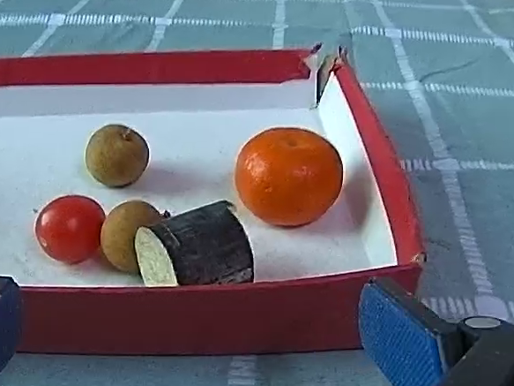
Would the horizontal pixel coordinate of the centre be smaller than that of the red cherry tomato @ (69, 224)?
No.
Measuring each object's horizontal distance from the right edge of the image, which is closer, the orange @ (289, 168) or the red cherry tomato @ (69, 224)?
The orange.
